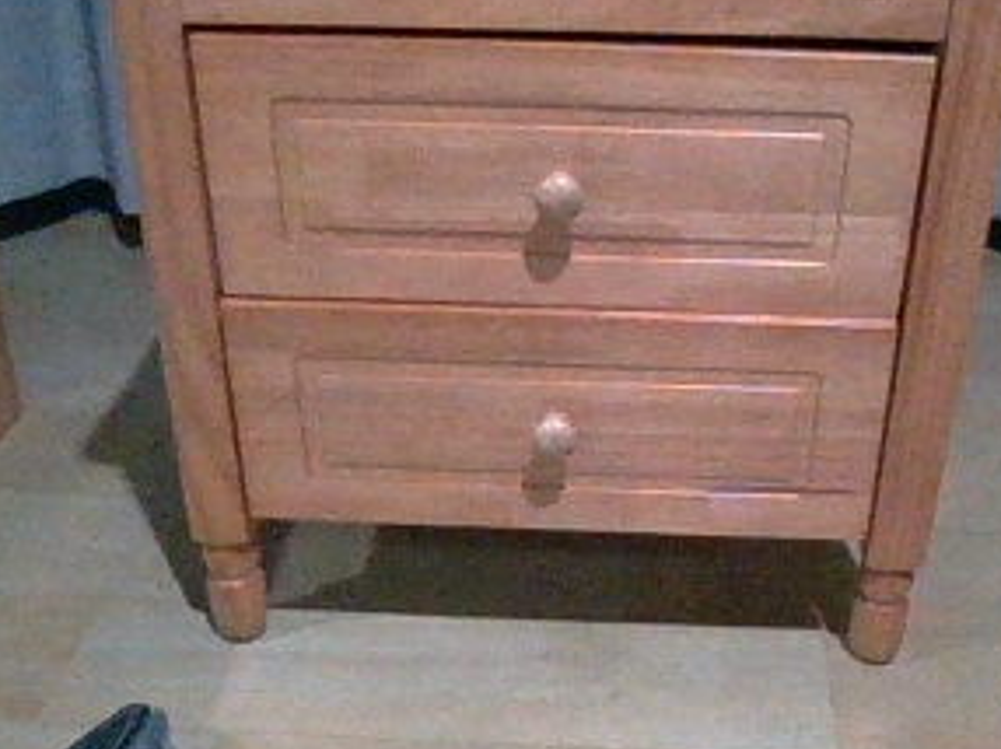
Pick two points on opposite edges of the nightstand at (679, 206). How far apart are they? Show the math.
Real size ≈ 42.6 cm
Edge pixels: (145, 191), (988, 216)
Apparent size = √((988 - 145)² + (216 - 191)²) = 843 px
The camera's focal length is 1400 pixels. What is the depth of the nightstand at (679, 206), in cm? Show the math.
Depth = focal length × real size / apparent size = 1400 × 42.6 / 843 = 70.7 cm
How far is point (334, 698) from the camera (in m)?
0.86
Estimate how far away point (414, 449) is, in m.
0.78
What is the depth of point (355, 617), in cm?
93.2
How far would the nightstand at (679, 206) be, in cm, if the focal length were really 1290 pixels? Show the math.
Depth = focal length × real size / apparent size = 1290 × 42.6 / 843 = 65.2 cm
